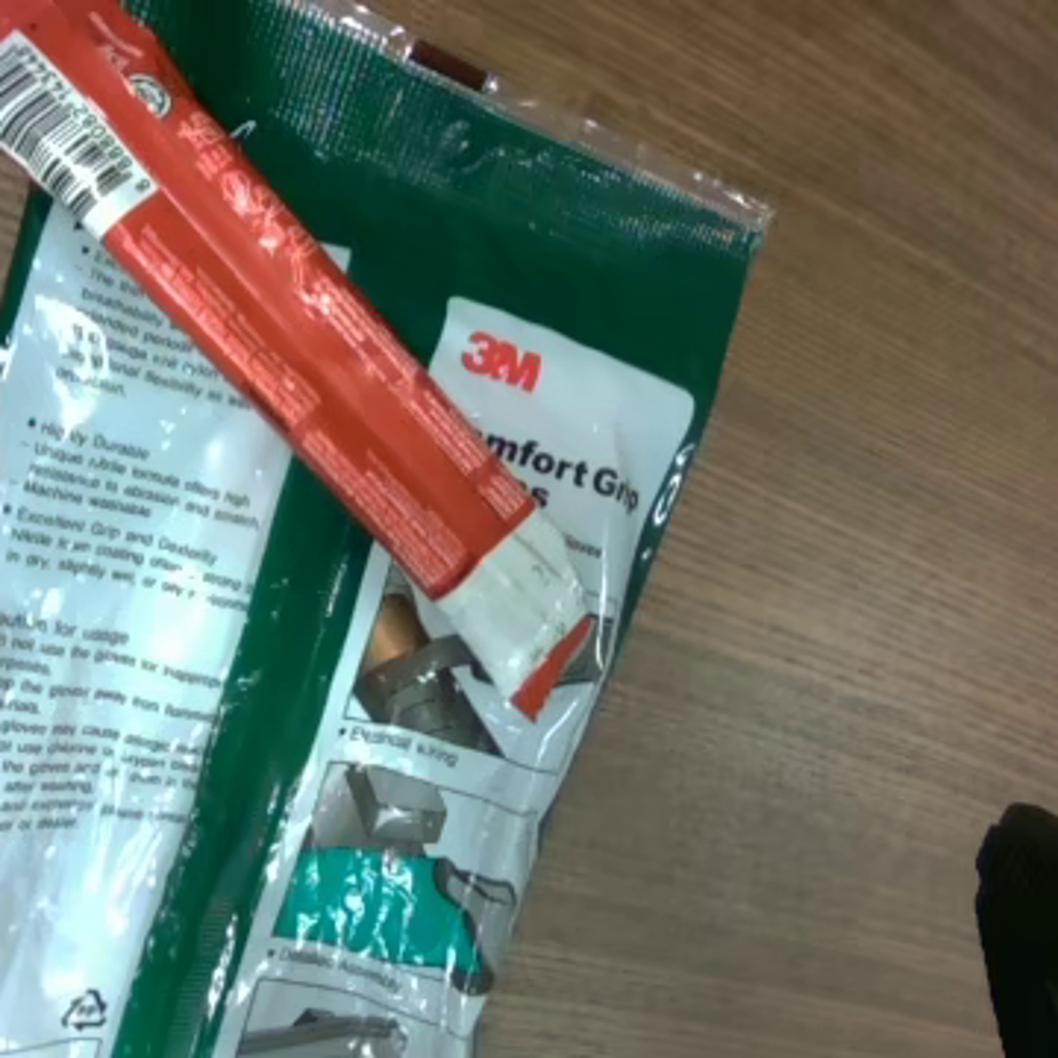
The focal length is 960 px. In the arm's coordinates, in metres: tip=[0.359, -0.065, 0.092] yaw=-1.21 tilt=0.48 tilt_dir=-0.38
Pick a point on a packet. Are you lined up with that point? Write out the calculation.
Packet: pixel (218, 750)
Going straight down, the gripper lands at: (316, 658)
Error right in the image ≈ -0.019 m
Error up in the image ≈ -0.016 m
Image right, in the arm's axes = (cos(yaw), sin(yaw)) = (cos(-1.21), sin(-1.21)) = (0.353, -0.936)
Image up, in the arm's axes = (-sin(yaw), cos(yaw)) = (0.936, 0.353)
Move = error right × image right + error up × image up = -0.019 × (0.353, -0.936) + (-0.016) × (0.936, 0.353) = (-0.022, 0.012) m
New position = tip + move = (0.359, -0.065) + (-0.022, 0.012) = (0.337, -0.053) m
Distance to move = √((-0.022)² + 0.012²) = 0.025 m
Lined up (within 0.02 m)? 0.025 ≥ 0.02, so no
